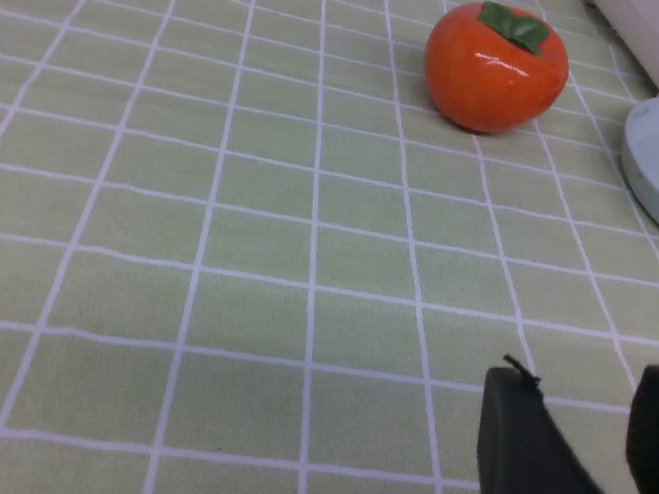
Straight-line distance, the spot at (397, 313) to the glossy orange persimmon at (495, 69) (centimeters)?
16cm

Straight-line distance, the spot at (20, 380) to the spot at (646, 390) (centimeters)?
18cm

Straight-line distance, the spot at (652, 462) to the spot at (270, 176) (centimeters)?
22cm

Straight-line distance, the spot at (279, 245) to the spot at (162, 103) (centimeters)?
11cm

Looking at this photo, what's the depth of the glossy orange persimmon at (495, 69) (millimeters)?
329mm

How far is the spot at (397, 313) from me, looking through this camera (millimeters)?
253mm

